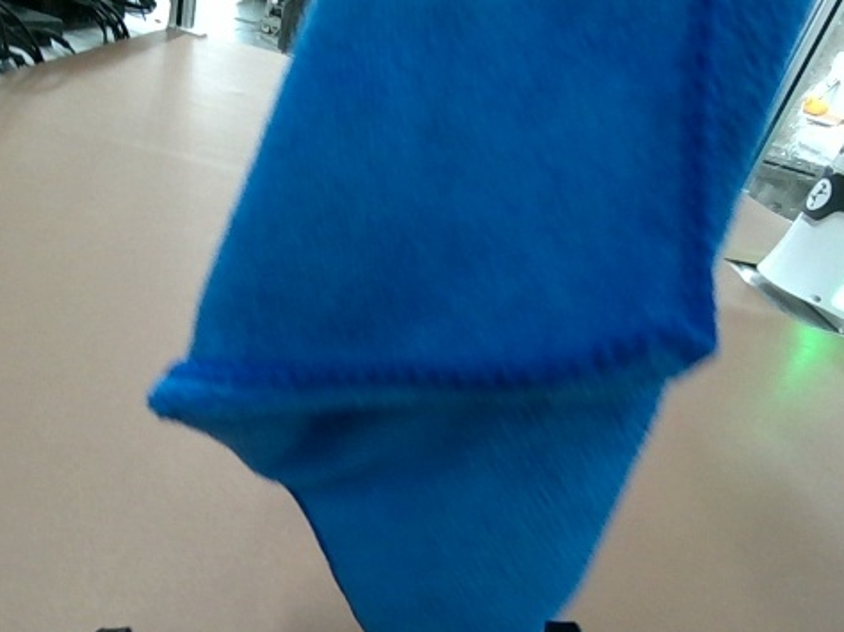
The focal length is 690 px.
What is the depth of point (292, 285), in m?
0.141
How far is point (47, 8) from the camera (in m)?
1.123
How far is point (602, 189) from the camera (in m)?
0.122
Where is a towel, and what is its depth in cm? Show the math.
Pixel: (490, 298)
Edges: (257, 157), (715, 346)
Size in pixels = √((715 - 257)² + (346 - 157)²) = 495 px
Physical size ≈ 9.2 cm
Depth = focal length · physical size / size in pixels = 690 · 9.2 / 495 = 12.8 cm
